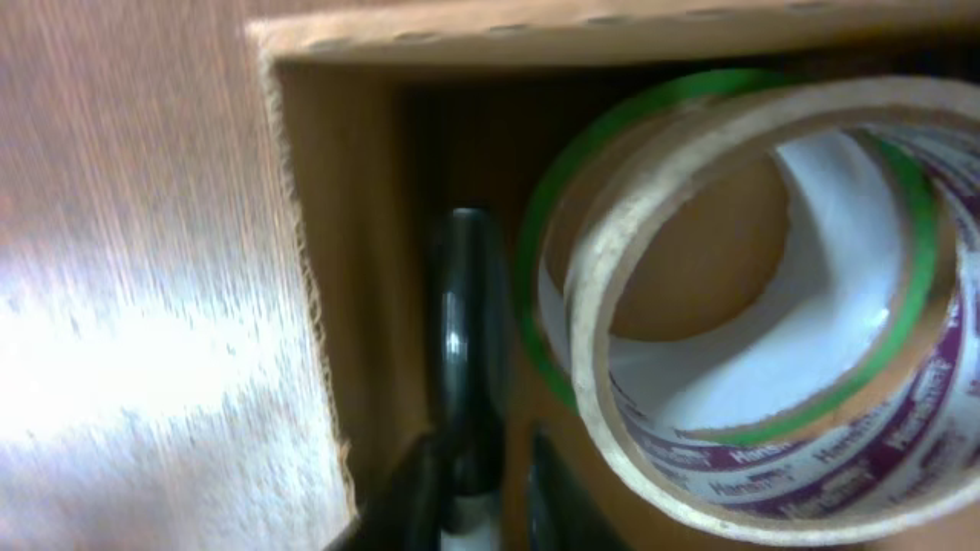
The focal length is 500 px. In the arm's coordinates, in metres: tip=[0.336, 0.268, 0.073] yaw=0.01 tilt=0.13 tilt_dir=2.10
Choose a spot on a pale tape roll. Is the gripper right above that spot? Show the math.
Pale tape roll: at (913, 107)
Going straight down, the gripper lands at: (502, 302)
Gap right in the image ~ 0.063 m
Gap up in the image ~ 0.064 m
Image right, in the arm's axes = (cos(yaw), sin(yaw)) = (cos(0.01), sin(0.01)) = (1.000, 0.010)
Image up, in the arm's axes = (-sin(yaw), cos(yaw)) = (-0.010, 1.000)
Move = gap right * image right + gap up * image up = 0.063 * (1.000, 0.010) + 0.064 * (-0.010, 1.000) = (0.062, 0.065) m
Goal = tip + move = (0.336, 0.268) + (0.062, 0.065) = (0.398, 0.333) m
Distance to move = sqrt(0.062**2 + 0.065**2) = 0.090 m
Lined up (within 0.02 m)? 0.090 >= 0.02, so no
